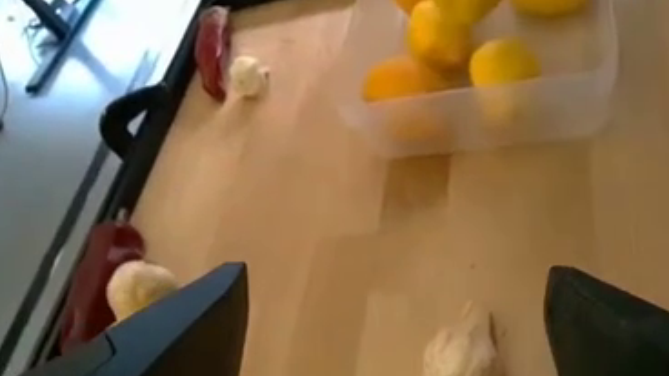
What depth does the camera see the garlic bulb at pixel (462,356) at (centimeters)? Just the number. 29.5
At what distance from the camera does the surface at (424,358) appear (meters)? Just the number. 0.310
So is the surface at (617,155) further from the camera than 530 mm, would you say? No
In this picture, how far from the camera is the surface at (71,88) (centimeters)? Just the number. 264.7
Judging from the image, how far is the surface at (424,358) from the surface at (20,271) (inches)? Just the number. 80.1
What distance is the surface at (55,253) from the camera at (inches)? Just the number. 78.2
